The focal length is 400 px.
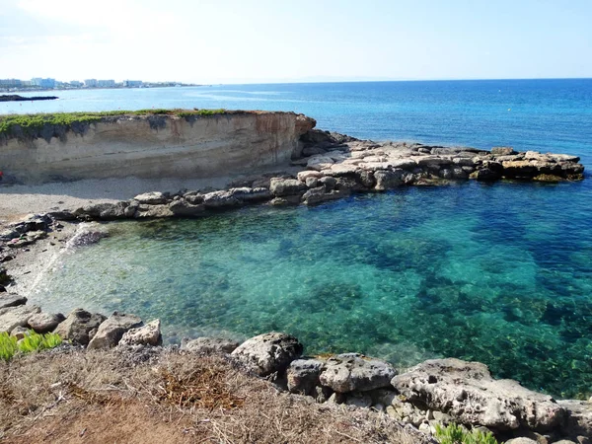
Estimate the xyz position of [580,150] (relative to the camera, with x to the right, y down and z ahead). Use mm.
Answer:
(29325, -7369, 41344)

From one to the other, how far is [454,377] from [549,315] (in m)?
6.37

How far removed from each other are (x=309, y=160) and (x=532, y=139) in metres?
29.7

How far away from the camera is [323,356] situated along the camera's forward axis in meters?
12.6

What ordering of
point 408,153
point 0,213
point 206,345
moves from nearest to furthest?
point 206,345, point 0,213, point 408,153

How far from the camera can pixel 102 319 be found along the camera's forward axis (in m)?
13.8

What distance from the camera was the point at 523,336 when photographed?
524 inches

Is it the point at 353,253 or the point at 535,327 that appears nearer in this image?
the point at 535,327

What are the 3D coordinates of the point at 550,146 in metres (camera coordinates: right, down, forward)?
(27.52, -8.18, 43.47)

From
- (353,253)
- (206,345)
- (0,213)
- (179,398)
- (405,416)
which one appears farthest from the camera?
(0,213)

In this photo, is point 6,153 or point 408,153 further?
point 408,153

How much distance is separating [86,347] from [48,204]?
18.1m

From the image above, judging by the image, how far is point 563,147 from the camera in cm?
4272

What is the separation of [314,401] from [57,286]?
13.7 meters

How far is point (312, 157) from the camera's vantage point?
36500mm

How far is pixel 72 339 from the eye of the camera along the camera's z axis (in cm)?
1238

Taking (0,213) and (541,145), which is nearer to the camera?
(0,213)

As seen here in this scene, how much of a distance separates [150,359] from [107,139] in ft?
79.5

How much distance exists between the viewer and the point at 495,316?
1449 centimetres

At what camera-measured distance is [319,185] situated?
29844 mm

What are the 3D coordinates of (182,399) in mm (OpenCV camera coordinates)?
(-2340, 3637, 8242)

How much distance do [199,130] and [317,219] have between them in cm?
1275

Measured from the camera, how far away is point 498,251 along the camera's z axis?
19.7m
